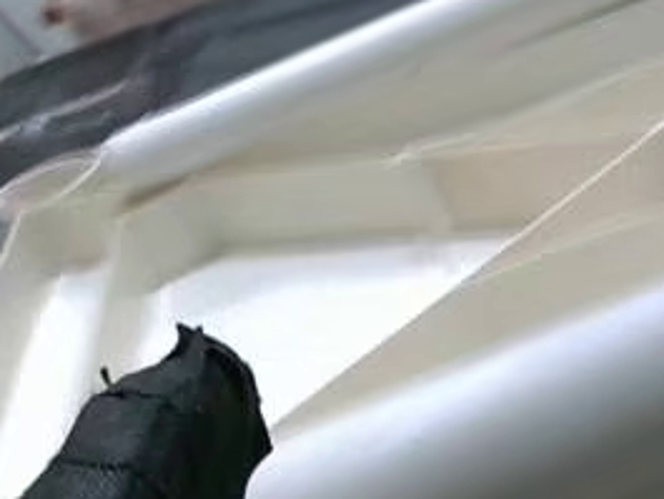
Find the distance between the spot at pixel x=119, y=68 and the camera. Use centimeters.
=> 75.7cm
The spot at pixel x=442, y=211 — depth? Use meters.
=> 0.351m
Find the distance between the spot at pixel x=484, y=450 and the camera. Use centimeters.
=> 15.7cm
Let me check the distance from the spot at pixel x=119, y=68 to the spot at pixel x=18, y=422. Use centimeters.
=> 47.7cm
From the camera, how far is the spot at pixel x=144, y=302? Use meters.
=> 0.389m
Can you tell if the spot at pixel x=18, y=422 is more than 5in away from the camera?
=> Yes
